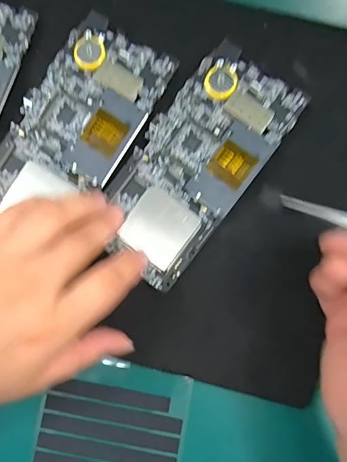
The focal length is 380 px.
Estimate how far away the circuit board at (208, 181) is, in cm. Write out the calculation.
Edge pixels: (253, 64), (113, 250)
Physical span ≈ 15.1 cm
Span in pixels = √((253 - 113)² + (250 - 64)²) = 233 px
Distance = focal length × physical span / span in pixels = 380 × 15.1 / 233 = 24.6 cm
